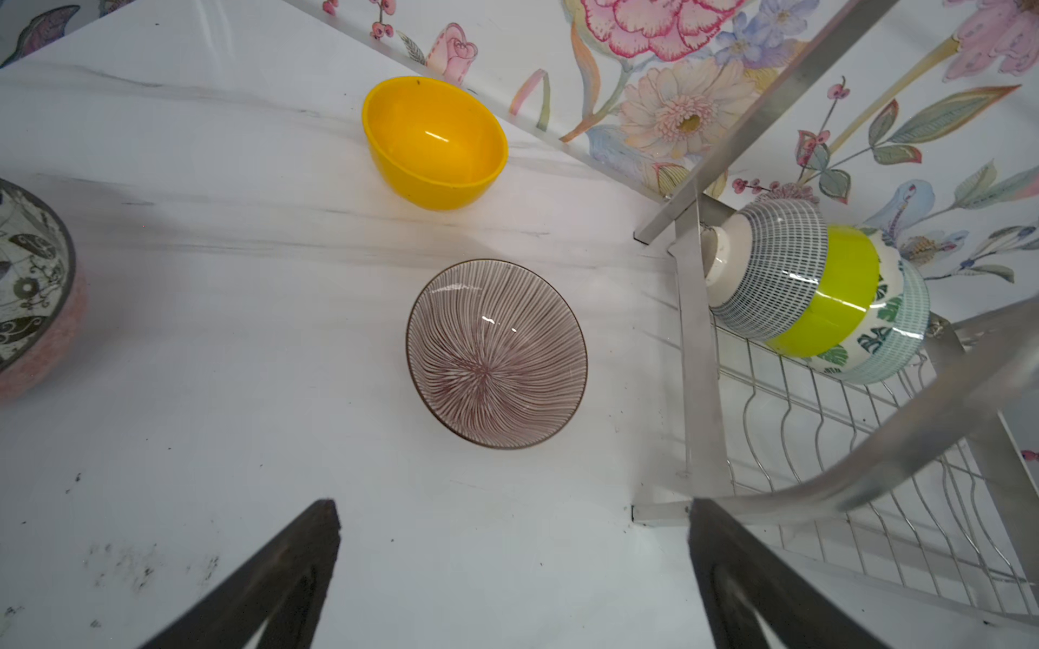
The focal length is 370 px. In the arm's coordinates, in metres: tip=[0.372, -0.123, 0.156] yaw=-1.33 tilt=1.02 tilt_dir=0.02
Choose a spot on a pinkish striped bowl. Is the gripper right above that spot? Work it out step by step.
Pinkish striped bowl: at (495, 341)
Spot straight below the gripper: (426, 533)
Gap right in the image ≈ 0.036 m
Gap up in the image ≈ 0.117 m
Image right, in the arm's axes = (cos(yaw), sin(yaw)) = (cos(-1.33), sin(-1.33)) = (0.238, -0.971)
Image up, in the arm's axes = (-sin(yaw), cos(yaw)) = (0.971, 0.238)
Move = gap right × image right + gap up × image up = 0.036 × (0.238, -0.971) + 0.117 × (0.971, 0.238) = (0.122, -0.007) m
New position = tip + move = (0.372, -0.123) + (0.122, -0.007) = (0.494, -0.130) m
Length of the move = √(0.122² + (-0.007)²) = 0.122 m
Lined up (within 0.02 m)? 0.122 ≥ 0.02, so no
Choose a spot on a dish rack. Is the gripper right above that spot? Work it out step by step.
Dish rack: at (878, 478)
Spot straight below the gripper: (426, 533)
Gap right in the image ≈ 0.153 m
Gap up in the image ≈ 0.015 m
Image right, in the arm's axes = (cos(yaw), sin(yaw)) = (cos(-1.33), sin(-1.33)) = (0.238, -0.971)
Image up, in the arm's axes = (-sin(yaw), cos(yaw)) = (0.971, 0.238)
Move = gap right × image right + gap up × image up = 0.153 × (0.238, -0.971) + 0.015 × (0.971, 0.238) = (0.051, -0.145) m
New position = tip + move = (0.372, -0.123) + (0.051, -0.145) = (0.423, -0.268) m
Length of the move = √(0.051² + (-0.145)²) = 0.154 m
Lined up (within 0.02 m)? 0.154 ≥ 0.02, so no
